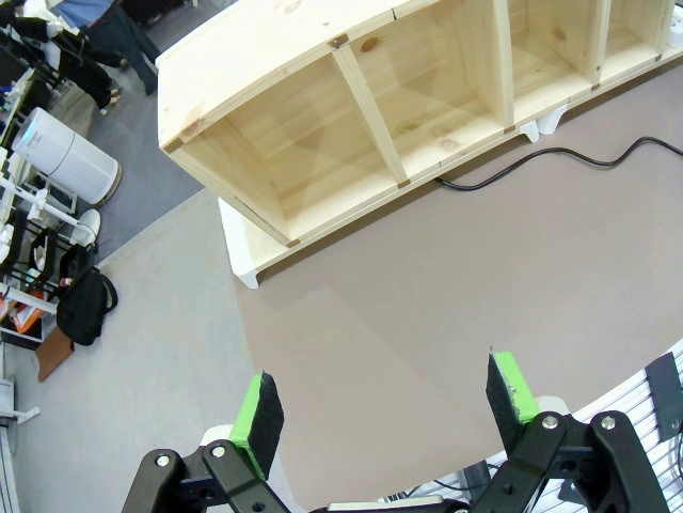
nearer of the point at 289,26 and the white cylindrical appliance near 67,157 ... the point at 289,26
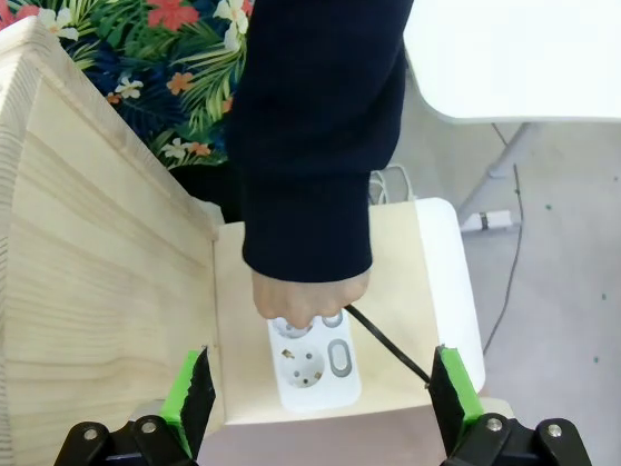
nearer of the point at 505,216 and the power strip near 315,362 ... the power strip near 315,362
